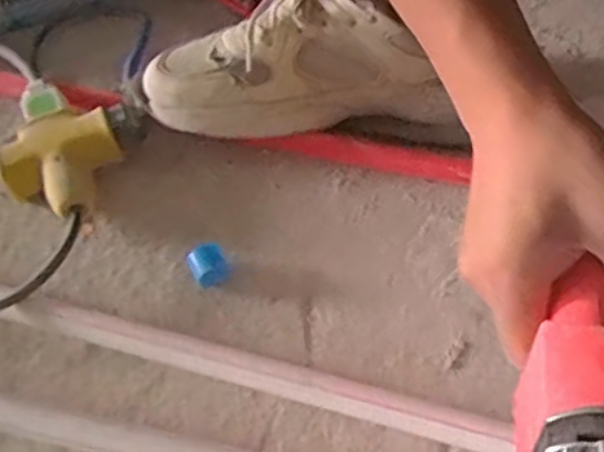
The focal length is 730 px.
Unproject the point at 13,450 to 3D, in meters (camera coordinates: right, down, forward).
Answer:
(-0.169, 0.133, 0.456)

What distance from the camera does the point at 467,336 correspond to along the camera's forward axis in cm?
46.3

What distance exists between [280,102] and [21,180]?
0.663 feet

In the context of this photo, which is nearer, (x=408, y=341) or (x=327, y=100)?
(x=408, y=341)

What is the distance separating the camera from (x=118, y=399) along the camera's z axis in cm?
46.9

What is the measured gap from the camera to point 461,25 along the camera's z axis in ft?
1.121

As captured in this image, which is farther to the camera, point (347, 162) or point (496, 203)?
point (347, 162)

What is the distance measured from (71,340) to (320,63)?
0.835ft

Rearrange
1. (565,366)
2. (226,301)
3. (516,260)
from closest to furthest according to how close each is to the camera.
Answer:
(565,366)
(516,260)
(226,301)

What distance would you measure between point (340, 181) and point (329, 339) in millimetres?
135

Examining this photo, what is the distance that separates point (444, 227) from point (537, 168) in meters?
0.200

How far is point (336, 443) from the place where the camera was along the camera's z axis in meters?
0.432

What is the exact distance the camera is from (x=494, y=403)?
1.415 feet

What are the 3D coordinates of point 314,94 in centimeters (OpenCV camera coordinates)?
(1.1, -9.9, 54.5)

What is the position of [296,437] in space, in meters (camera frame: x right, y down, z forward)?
(-0.002, 0.125, 0.436)

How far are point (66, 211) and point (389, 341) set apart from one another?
0.810ft

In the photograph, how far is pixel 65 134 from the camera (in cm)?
57.4

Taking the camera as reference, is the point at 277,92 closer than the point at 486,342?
No

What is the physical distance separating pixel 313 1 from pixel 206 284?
211 millimetres

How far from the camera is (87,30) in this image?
692mm

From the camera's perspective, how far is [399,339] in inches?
18.37

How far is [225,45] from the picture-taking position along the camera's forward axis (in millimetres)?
534

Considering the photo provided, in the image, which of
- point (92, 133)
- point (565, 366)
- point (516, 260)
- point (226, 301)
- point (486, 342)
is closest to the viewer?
point (565, 366)
